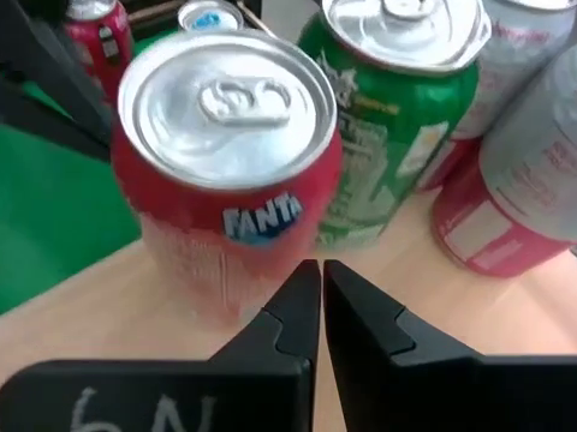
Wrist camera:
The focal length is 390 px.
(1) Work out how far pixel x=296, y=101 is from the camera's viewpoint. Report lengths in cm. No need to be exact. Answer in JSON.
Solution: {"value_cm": 10}
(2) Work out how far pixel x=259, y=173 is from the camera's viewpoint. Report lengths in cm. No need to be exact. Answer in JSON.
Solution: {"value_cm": 9}
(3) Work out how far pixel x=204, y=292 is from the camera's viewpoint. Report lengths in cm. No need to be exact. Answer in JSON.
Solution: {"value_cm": 13}
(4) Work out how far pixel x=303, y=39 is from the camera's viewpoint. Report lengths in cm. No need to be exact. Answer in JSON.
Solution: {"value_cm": 13}
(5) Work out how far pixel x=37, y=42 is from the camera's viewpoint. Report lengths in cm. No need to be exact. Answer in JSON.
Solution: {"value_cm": 13}
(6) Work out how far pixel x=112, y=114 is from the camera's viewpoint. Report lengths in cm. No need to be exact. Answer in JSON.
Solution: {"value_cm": 15}
